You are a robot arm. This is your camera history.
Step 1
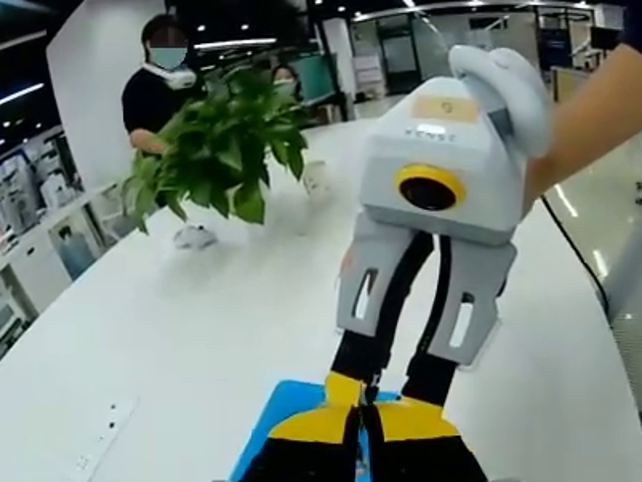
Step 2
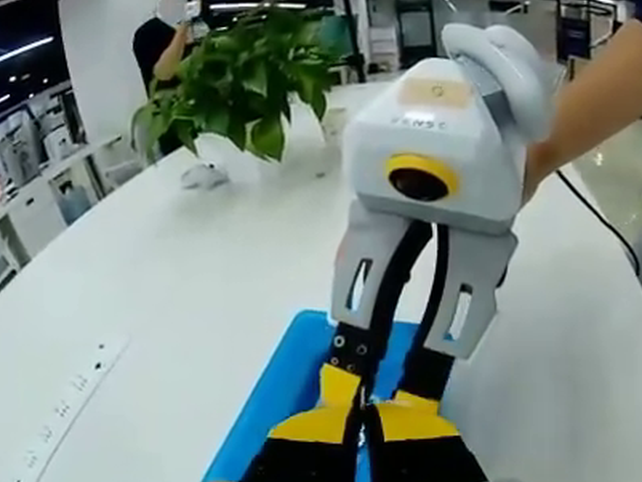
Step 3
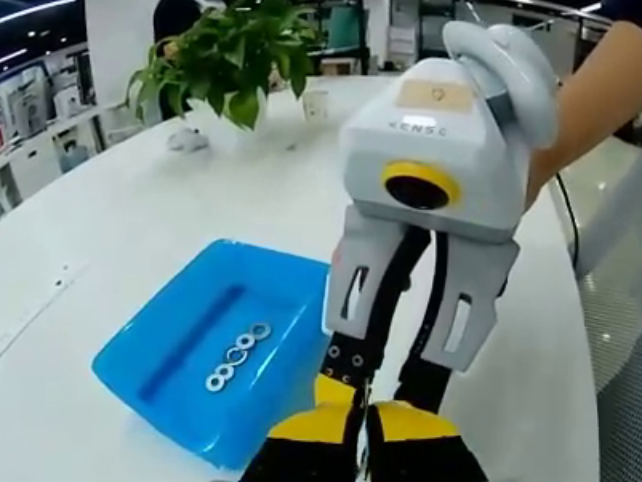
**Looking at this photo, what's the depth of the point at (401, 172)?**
10.6 centimetres.

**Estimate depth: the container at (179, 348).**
26.2 centimetres.

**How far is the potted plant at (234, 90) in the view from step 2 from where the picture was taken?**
48.9 centimetres.

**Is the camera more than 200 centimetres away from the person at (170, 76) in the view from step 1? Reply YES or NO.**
NO.

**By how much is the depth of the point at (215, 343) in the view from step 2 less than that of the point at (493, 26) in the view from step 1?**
444.4 centimetres.

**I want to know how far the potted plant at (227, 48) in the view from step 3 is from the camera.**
49.2 centimetres.

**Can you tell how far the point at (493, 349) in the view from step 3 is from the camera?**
23.7 centimetres.

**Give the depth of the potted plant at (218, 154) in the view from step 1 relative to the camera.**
51.6 centimetres.

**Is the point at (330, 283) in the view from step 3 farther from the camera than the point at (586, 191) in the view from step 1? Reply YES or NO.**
NO.

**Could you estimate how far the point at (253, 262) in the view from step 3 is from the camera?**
29.8 centimetres.

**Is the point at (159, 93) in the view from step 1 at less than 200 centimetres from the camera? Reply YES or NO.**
YES.

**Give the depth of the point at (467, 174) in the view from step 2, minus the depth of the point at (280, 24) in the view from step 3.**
-43.8 centimetres.

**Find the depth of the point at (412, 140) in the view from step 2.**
10.7 centimetres.

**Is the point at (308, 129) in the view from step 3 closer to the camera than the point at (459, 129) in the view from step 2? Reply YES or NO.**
NO.

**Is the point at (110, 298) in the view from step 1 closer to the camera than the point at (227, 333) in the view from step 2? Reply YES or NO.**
NO.

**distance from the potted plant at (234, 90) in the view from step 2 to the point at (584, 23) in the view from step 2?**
649.1 centimetres.

